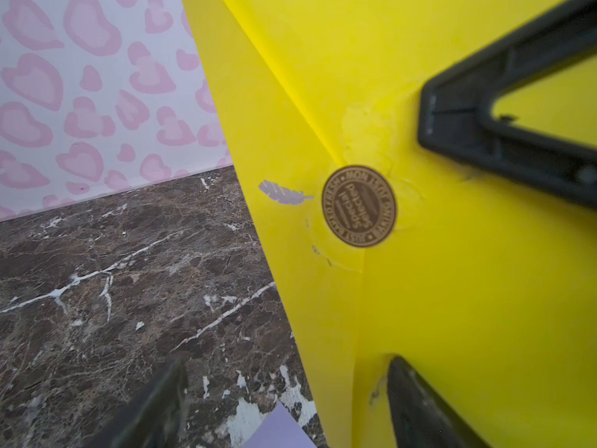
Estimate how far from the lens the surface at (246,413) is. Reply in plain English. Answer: Measured from the camera, the surface at (246,413) is 0.259 metres away.
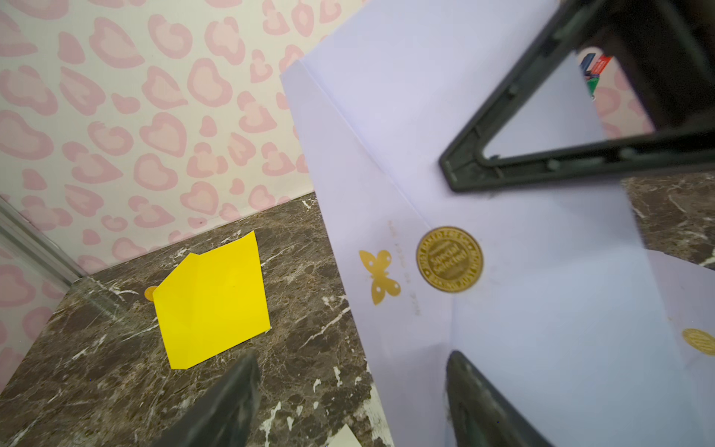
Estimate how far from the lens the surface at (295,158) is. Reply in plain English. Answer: Measured from the camera, the surface at (295,158) is 0.558 metres away.
